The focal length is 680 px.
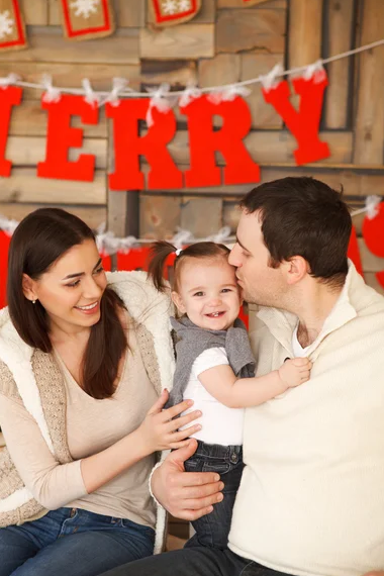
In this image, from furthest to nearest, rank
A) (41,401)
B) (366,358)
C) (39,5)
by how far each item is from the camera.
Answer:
(39,5) > (41,401) > (366,358)

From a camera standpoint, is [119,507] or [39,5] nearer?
[119,507]

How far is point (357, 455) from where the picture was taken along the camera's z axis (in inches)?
61.5

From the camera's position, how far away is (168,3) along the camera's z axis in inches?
122

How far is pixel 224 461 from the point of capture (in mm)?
1785

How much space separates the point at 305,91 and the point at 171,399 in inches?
73.9

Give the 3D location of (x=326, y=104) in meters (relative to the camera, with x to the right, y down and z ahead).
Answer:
(0.64, -0.87, 3.21)

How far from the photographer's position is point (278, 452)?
166 centimetres

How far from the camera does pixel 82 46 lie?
321cm

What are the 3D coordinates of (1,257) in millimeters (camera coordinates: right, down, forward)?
(-909, -147, 3227)

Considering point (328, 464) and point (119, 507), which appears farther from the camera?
point (119, 507)

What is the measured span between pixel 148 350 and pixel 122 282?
242 millimetres

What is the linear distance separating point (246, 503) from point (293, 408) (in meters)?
0.28

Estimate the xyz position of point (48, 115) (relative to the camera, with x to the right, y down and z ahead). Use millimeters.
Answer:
(-692, -828, 3250)

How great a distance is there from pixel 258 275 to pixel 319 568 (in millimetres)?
712

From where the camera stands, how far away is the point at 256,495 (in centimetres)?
168

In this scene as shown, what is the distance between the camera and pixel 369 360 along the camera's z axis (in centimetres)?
157

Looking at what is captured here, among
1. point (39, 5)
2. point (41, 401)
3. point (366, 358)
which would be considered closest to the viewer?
point (366, 358)

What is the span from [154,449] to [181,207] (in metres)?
1.72

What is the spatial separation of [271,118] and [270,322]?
1.65 metres

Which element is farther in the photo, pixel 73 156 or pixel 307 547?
pixel 73 156

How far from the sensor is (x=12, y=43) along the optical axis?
3176 mm

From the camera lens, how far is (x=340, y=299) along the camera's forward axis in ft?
5.40
